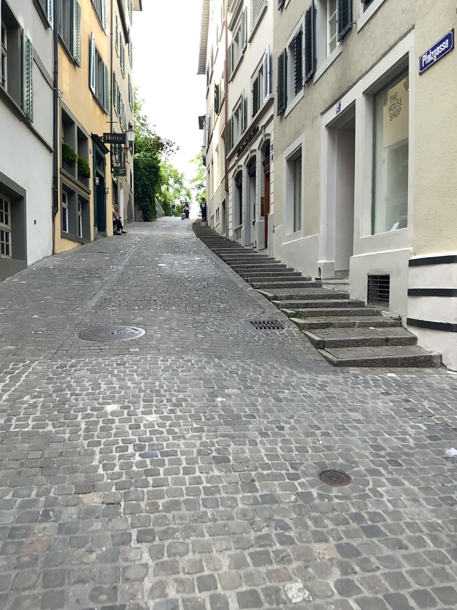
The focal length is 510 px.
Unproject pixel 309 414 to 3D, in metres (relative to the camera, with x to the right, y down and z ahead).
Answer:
(0.60, 0.85, 3.70)

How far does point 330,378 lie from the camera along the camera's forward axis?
460 centimetres

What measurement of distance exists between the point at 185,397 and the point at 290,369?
1.29 metres

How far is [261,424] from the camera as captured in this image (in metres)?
3.47

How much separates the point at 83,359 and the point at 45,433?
1.41 metres

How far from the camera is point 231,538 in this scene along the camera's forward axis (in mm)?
2230

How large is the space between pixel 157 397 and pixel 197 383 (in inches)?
18.3

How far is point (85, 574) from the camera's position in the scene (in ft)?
6.45

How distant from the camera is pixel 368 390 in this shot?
4.35m

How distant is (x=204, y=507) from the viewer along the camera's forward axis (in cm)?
246

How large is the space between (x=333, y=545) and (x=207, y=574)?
0.59m

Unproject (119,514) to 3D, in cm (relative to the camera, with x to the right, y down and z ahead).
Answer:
(-51, 101, 237)

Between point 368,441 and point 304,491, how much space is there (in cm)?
85

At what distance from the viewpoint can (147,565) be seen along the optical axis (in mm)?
2037

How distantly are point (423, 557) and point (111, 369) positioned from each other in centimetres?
291

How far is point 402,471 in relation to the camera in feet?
9.63

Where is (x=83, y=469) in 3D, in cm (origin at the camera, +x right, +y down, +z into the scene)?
(-79, 93, 276)

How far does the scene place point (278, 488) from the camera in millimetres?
2668
